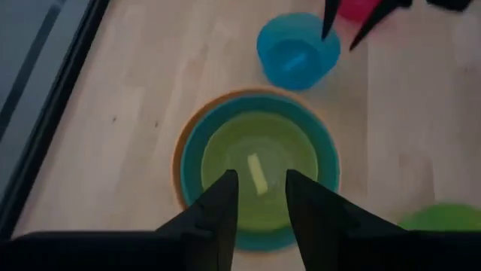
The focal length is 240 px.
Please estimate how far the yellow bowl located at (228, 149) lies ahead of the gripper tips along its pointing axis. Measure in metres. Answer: 0.153 m
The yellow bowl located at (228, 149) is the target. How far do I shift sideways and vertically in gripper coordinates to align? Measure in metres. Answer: left: 0.025 m and down: 0.049 m
